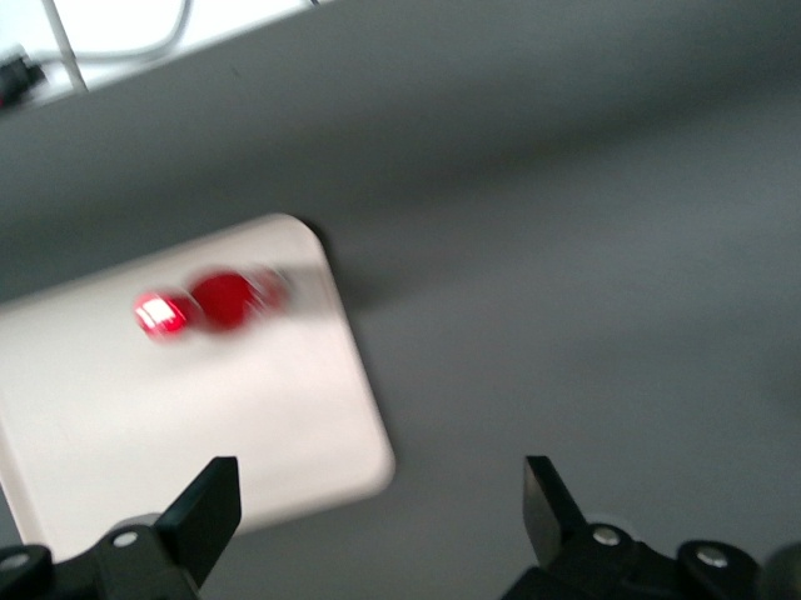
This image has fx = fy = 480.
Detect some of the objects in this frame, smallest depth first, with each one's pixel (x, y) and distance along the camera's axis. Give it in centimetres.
red wrapped candy: [223, 299]; 34.3 cm
white tray: [103, 425]; 46.6 cm

